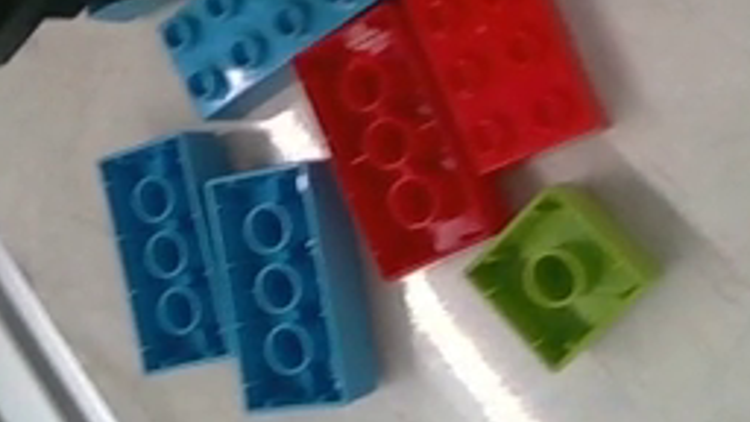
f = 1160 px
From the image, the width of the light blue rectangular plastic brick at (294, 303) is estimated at 4 centimetres.
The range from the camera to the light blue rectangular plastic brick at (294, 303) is 30 centimetres.
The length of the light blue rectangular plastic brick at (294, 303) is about 6 centimetres.
